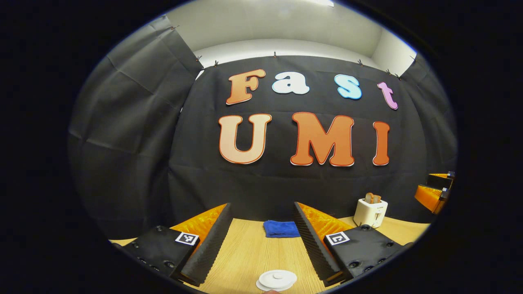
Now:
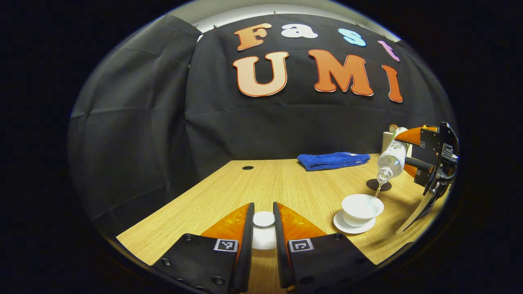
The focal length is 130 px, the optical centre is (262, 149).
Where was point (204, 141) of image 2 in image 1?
[182, 191]
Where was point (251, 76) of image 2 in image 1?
[232, 139]
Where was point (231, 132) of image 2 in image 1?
[206, 189]
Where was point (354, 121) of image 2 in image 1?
[328, 190]
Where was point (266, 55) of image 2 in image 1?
[250, 117]
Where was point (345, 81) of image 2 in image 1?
[325, 152]
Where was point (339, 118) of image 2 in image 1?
[312, 188]
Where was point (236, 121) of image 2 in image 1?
[212, 180]
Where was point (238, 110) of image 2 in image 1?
[216, 171]
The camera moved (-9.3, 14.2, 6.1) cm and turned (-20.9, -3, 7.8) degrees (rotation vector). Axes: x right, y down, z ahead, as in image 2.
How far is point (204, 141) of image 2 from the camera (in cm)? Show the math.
Match in image 1: (182, 191)
Lens distortion: too large to triangulate
Depth ≈ 66.8 cm
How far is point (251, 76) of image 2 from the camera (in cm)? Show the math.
Match in image 1: (232, 139)
Lens distortion: too large to triangulate
Depth ≈ 57.6 cm
